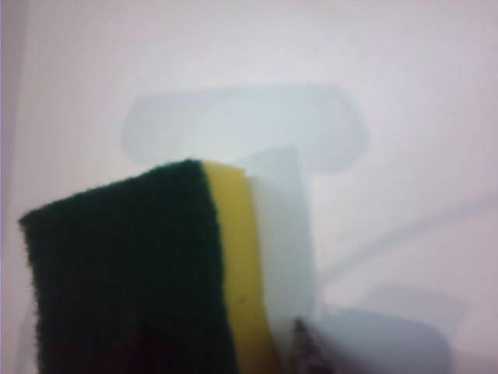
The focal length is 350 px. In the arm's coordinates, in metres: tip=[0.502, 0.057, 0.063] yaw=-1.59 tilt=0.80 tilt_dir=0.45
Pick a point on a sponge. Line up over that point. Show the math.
Sponge: pixel (124, 273)
Spot straight below the gripper: (220, 323)
Gap right in the picture ≈ -0.020 m
Gap up in the picture ≈ 0.013 m
Picture right, in the arm's axes = (cos(yaw), sin(yaw)) = (cos(-1.59), sin(-1.59)) = (-0.019, -1.000)
Picture up, in the arm's axes = (-sin(yaw), cos(yaw)) = (1.000, -0.019)
Move = gap right · picture right + gap up · picture up = -0.020 · (-0.019, -1.000) + 0.013 · (1.000, -0.019) = (0.013, 0.020) m
Goal = tip + move = (0.502, 0.057) + (0.013, 0.020) = (0.515, 0.077) m
Distance to move = √(0.013² + 0.020²) = 0.024 m
Lined up before the move (within 0.02 m)? 0.024 ≥ 0.02, so no
